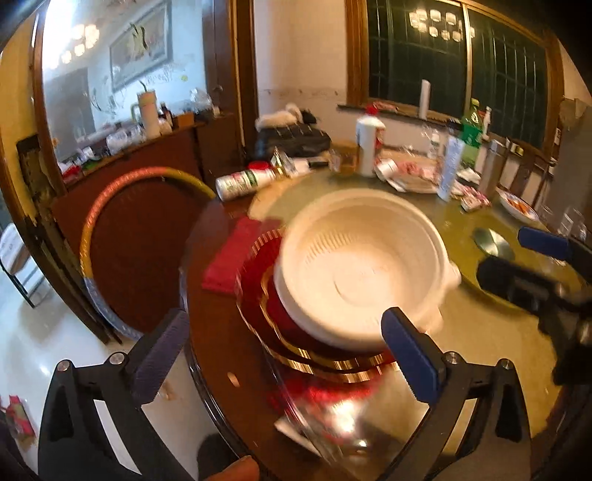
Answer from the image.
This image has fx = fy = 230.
Question: Say the depth of the white bowl @ <365, 266>. Tell me briefly.
Answer: 20.9 centimetres, roughly.

Question: how far is the spot at pixel <161, 287> from the white bowl @ <365, 266> in real life
Tell me briefly.
Answer: ~113.8 centimetres

Question: which one is more distant the spot at pixel <421, 78> or the spot at pixel <175, 408>
Tell me briefly.
Answer: Farther: the spot at pixel <421, 78>

Question: How far off is the spot at pixel <161, 287> from whoever took this picture? Tell me briefly.
Answer: About 105.8 centimetres from the camera.

Question: Please estimate how far the spot at pixel <141, 106> lies from the spot at pixel <175, 408>. Answer in a sentence.
Answer: I get 141.0 centimetres.

